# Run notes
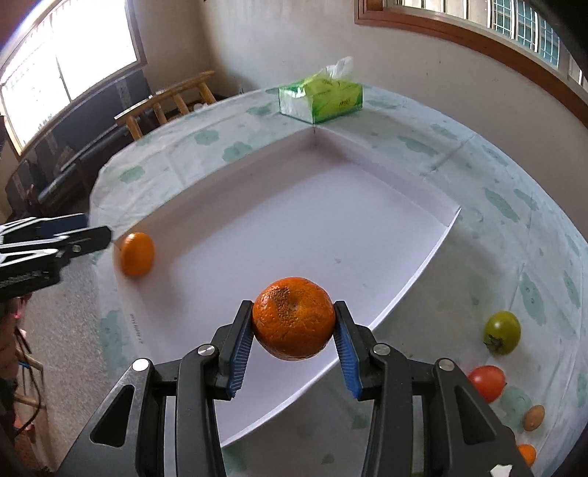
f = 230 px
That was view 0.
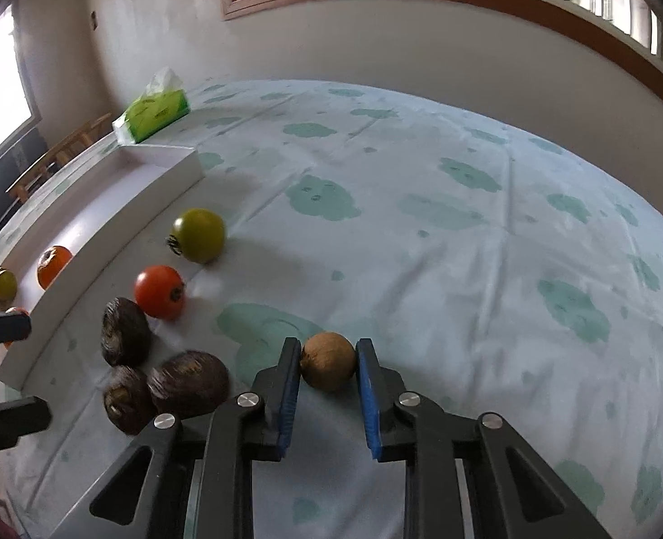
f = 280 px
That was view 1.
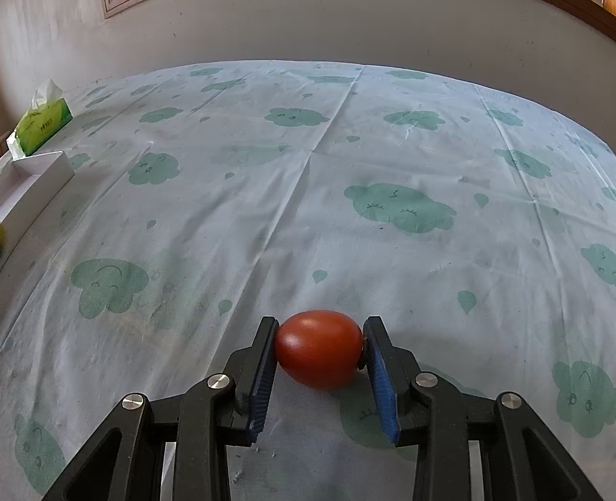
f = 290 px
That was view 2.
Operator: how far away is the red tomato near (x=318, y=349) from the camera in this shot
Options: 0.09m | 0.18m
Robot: 0.09m
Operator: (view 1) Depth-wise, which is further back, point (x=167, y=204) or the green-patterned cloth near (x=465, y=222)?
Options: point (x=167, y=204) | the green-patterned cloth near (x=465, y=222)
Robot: point (x=167, y=204)
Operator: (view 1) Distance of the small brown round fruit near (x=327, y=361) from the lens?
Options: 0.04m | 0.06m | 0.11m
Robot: 0.11m
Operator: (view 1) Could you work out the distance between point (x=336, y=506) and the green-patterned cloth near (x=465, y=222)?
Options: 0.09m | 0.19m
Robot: 0.19m
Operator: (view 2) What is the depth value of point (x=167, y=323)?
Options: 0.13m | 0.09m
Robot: 0.13m
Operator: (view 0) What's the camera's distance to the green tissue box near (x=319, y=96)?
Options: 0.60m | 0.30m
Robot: 0.30m
